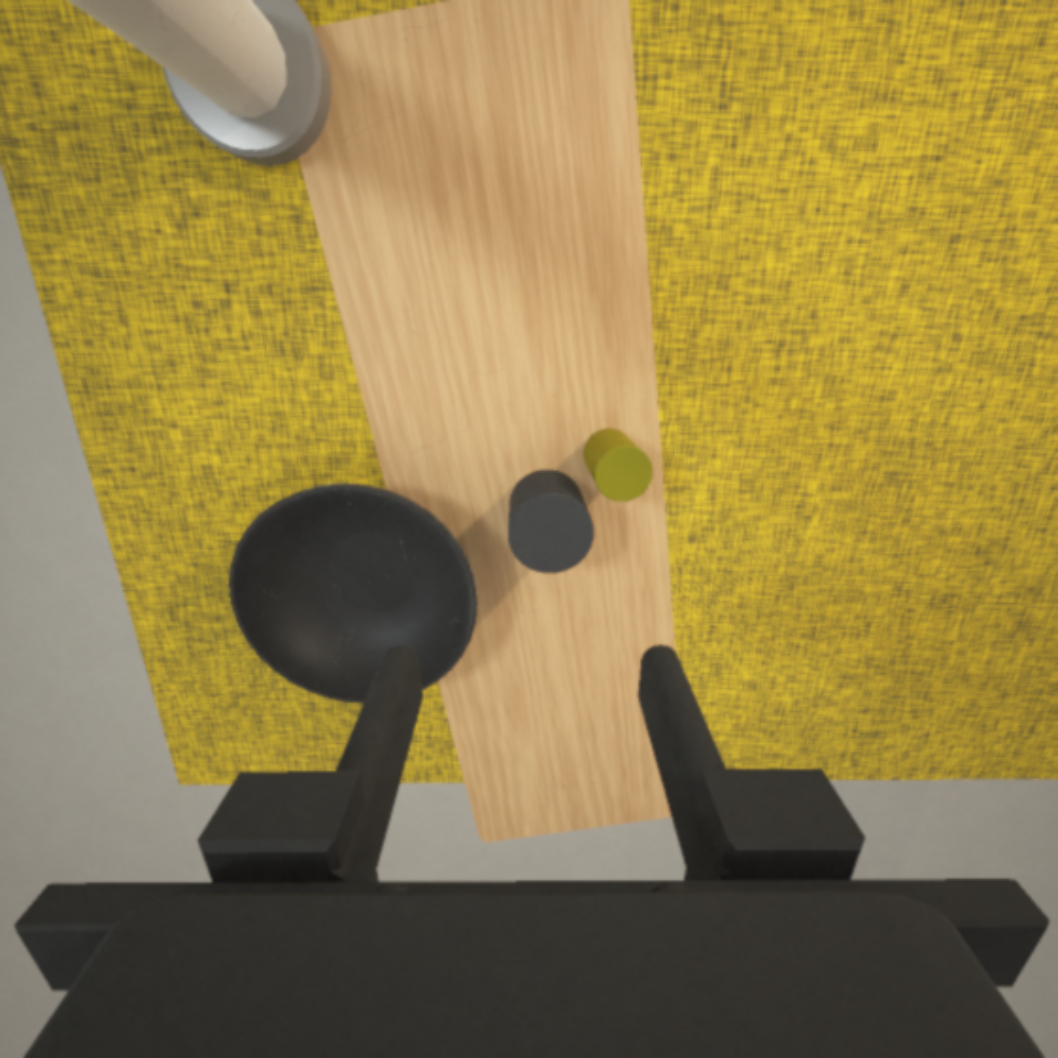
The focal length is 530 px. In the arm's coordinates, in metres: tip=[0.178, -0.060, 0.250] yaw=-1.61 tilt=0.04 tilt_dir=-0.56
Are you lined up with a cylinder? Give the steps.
Cylinder: at (548, 522)
Where the gripper would land: (520, 436)
Offset right in the picture ~ 0.018 m
Offset up in the picture ~ -0.045 m
Picture right, in the arm's axes = (cos(yaw), sin(yaw)) = (cos(-1.61), sin(-1.61)) = (-0.039, -0.999)
Picture up, in the arm's axes = (-sin(yaw), cos(yaw)) = (0.999, -0.039)
Move = offset right * picture right + offset up * picture up = 0.018 * (-0.039, -0.999) + (-0.045) * (0.999, -0.039) = (-0.046, -0.016) m
Target = tip + move = (0.178, -0.060) + (-0.046, -0.016) = (0.132, -0.076) m
Length of the move = sqrt((-0.046)**2 + (-0.016)**2) = 0.049 m
Lined up (within 0.02 m)? 0.049 >= 0.02, so no
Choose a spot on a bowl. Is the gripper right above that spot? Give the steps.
Bowl: at (350, 588)
Where the gripper would land: (520, 436)
Offset right in the picture ~ -0.140 m
Offset up in the picture ~ -0.123 m
Picture right, in the arm's axes = (cos(yaw), sin(yaw)) = (cos(-1.61), sin(-1.61)) = (-0.039, -0.999)
Picture up, in the arm's axes = (-sin(yaw), cos(yaw)) = (0.999, -0.039)
Move = offset right * picture right + offset up * picture up = -0.140 * (-0.039, -0.999) + (-0.123) * (0.999, -0.039) = (-0.117, 0.145) m
Target = tip + move = (0.178, -0.060) + (-0.117, 0.145) = (0.061, 0.085) m
Length of the move = sqrt((-0.117)**2 + 0.145**2) = 0.186 m
Lined up (within 0.02 m)? 0.186 >= 0.02, so no
